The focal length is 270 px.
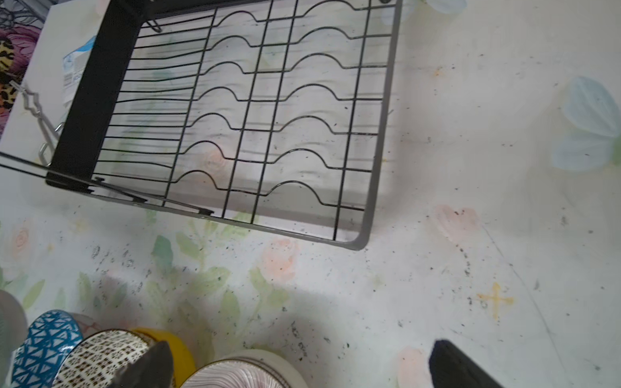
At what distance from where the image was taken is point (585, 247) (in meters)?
0.217

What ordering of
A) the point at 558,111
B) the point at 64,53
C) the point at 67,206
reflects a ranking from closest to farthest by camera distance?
the point at 558,111
the point at 67,206
the point at 64,53

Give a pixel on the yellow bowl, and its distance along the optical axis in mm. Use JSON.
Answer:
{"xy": [179, 349], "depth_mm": 250}

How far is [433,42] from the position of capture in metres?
0.297

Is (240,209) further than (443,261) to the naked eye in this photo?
Yes

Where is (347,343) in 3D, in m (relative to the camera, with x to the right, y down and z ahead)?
(0.034, 0.131, 0.248)

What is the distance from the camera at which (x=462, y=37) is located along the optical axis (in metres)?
0.289

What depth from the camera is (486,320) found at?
222mm

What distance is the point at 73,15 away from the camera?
1.795 ft

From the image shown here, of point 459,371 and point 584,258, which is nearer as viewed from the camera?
point 459,371

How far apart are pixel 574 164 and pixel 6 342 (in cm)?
43.4

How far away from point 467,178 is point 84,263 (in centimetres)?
49.6

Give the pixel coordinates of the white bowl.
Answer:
[293, 375]

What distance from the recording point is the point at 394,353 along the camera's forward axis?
23.5 centimetres

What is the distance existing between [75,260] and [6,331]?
264 mm

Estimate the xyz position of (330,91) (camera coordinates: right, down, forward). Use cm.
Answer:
(2.1, -10.7, 30.5)

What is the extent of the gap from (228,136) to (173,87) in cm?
13.8

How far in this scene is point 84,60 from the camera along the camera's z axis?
0.482 m

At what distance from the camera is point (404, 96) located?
0.291 meters
